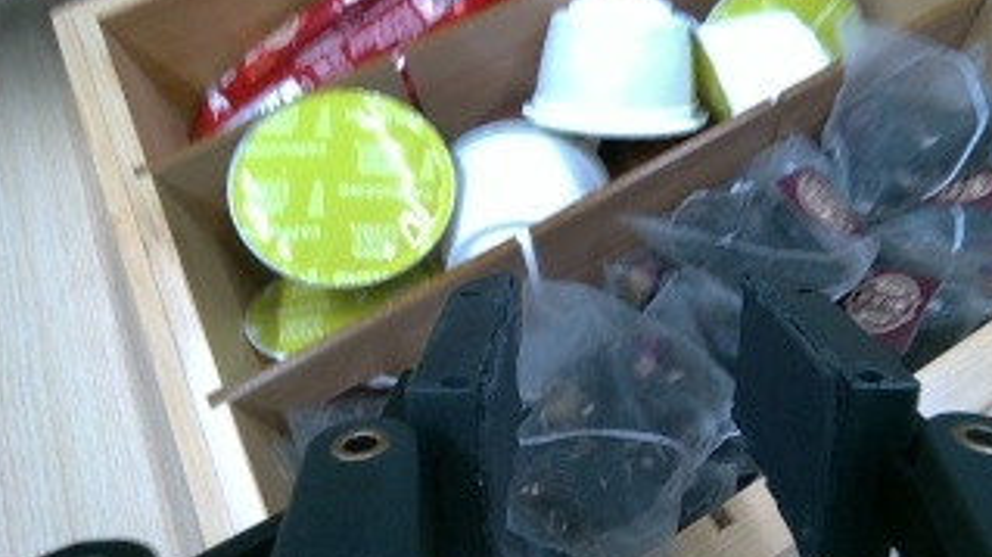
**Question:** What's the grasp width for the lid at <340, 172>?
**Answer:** 5.2 centimeters

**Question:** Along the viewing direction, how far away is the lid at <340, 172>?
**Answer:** 16.4 centimeters

